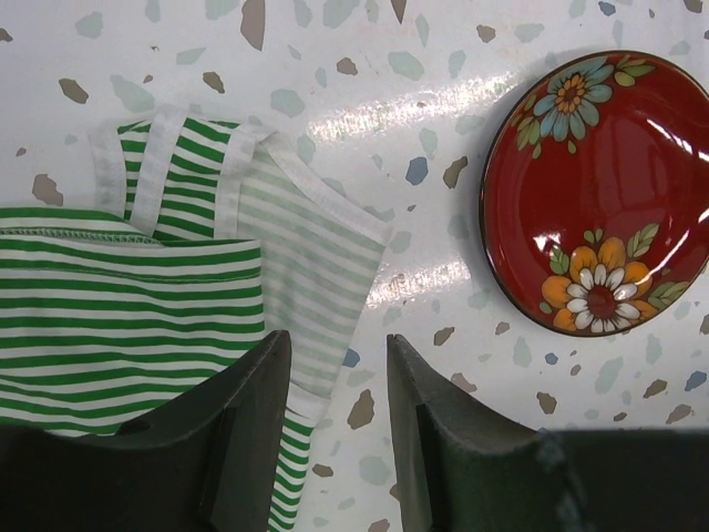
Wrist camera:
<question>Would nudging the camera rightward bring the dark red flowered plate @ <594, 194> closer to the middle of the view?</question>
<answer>Yes.</answer>
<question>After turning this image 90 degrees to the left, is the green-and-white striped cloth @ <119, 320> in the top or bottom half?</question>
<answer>Bottom.</answer>
